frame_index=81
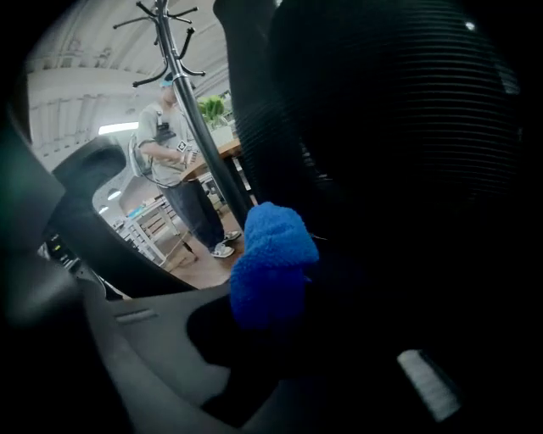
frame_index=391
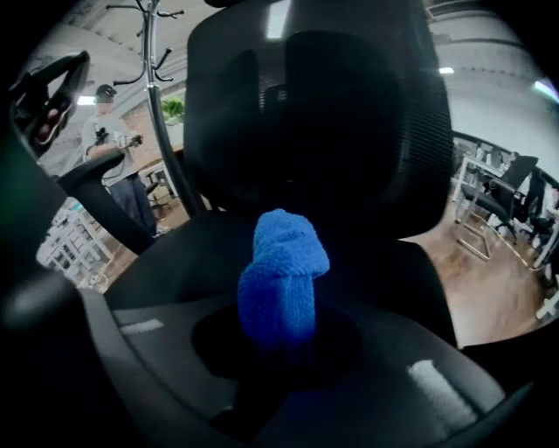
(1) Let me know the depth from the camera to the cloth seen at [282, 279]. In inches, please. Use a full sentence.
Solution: The camera is separated from the cloth seen at [282, 279] by 2.5 inches.
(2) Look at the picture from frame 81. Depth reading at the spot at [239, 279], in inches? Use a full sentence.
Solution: The photo places the spot at [239, 279] at a depth of 2.6 inches.
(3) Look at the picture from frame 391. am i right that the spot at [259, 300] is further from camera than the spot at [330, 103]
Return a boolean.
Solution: false
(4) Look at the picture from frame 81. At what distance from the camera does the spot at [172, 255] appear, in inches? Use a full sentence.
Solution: Judging by eye, the spot at [172, 255] is 60.7 inches from the camera.
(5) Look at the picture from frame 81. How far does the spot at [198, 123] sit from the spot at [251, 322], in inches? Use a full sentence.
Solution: The estimated distance from the spot at [198, 123] to the spot at [251, 322] is 17.6 inches.
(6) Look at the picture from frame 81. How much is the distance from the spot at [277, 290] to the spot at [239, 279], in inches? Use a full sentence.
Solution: The spot at [277, 290] and the spot at [239, 279] sit about 0.9 inches from each other.
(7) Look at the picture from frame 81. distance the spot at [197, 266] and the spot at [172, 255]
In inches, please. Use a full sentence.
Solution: From the spot at [197, 266] to the spot at [172, 255] it is 29.1 inches.
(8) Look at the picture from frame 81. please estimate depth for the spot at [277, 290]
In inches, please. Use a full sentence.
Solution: The range from the camera to the spot at [277, 290] is 2.6 inches.
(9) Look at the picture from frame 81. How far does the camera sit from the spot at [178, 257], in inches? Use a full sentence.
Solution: The spot at [178, 257] appears at a camera distance of 57.4 inches.
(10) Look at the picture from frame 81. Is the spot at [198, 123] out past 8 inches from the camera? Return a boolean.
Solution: true
